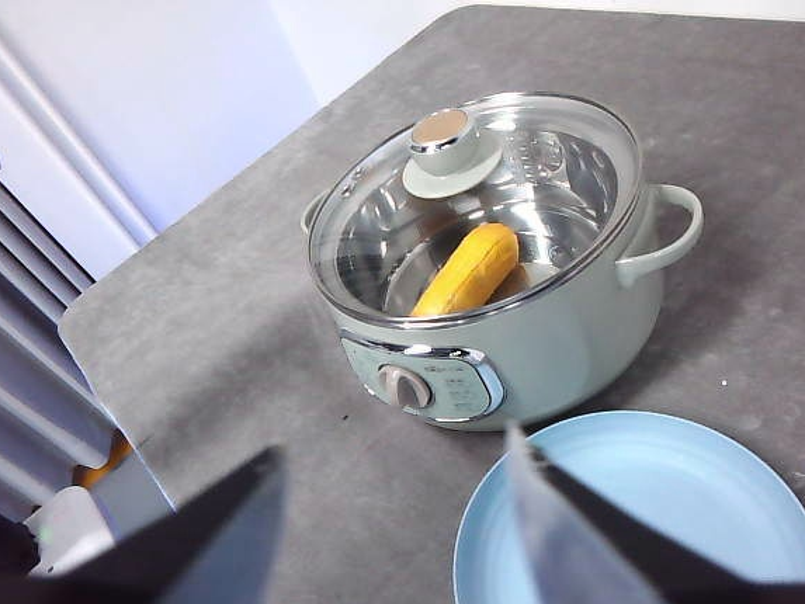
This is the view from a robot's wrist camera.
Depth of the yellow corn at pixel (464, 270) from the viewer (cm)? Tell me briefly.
The yellow corn at pixel (464, 270) lies at roughly 47.5 cm from the camera.

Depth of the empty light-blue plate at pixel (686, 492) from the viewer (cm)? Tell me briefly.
The empty light-blue plate at pixel (686, 492) lies at roughly 38.8 cm from the camera.

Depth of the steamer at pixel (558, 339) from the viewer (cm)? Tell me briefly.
The steamer at pixel (558, 339) lies at roughly 38.7 cm from the camera.

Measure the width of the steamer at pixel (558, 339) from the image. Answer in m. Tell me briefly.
The steamer at pixel (558, 339) measures 0.245 m across.

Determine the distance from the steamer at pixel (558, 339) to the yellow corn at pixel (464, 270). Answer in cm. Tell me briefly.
The steamer at pixel (558, 339) and the yellow corn at pixel (464, 270) are 11.3 cm apart.

